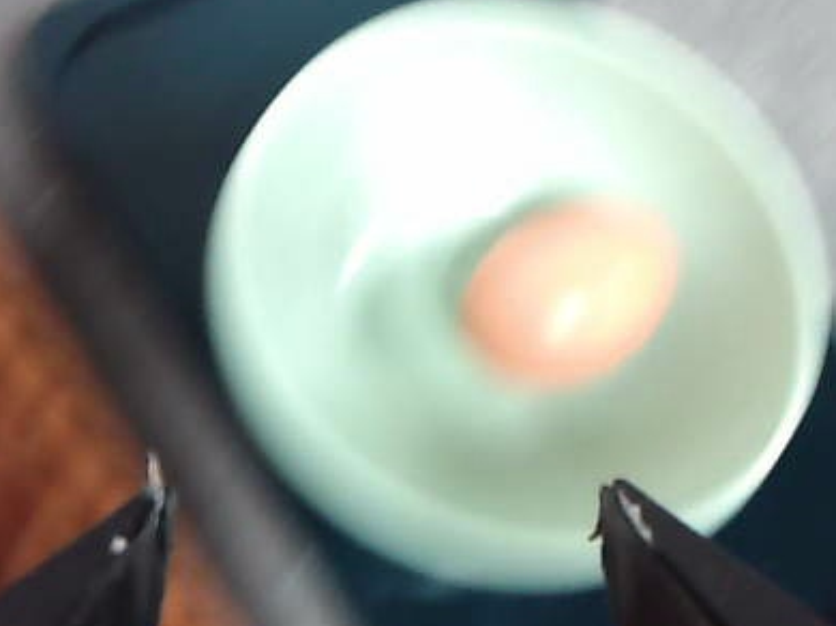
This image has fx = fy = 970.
- depth of the egg at pixel (x=571, y=294): 0.263 m
- the egg at pixel (x=571, y=294) real width: 0.061 m
